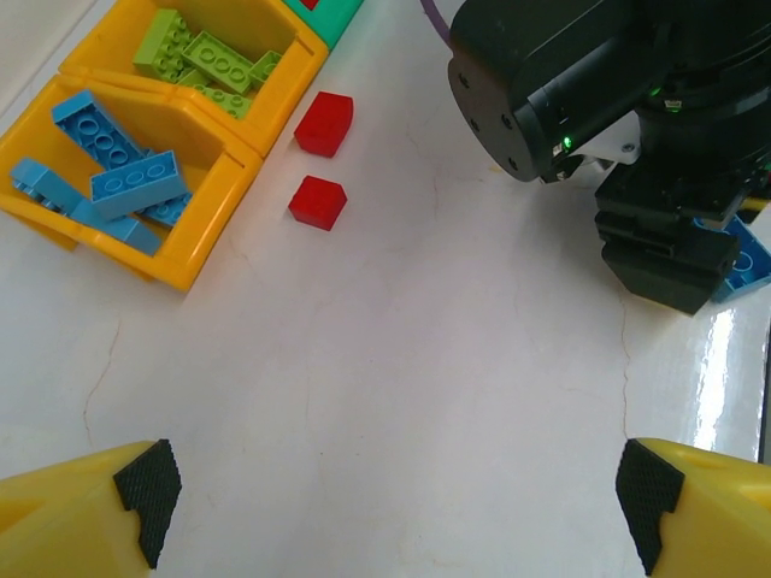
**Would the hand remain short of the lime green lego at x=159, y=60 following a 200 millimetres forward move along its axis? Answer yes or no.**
yes

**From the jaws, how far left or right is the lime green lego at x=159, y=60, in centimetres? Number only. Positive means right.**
-19.8

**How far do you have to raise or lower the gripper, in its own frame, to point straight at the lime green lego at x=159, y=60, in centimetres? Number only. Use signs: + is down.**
-7.4

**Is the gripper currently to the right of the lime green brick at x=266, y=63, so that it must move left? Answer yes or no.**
yes

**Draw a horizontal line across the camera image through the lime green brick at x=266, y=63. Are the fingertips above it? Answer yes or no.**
no

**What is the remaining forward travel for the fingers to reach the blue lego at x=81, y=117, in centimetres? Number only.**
29.1

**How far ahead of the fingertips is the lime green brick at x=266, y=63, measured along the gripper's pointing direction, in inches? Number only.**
15.6

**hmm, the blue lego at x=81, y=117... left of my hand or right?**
left

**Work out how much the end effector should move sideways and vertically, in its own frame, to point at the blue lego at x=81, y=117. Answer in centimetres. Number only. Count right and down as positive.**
[-22.6, -3.6]

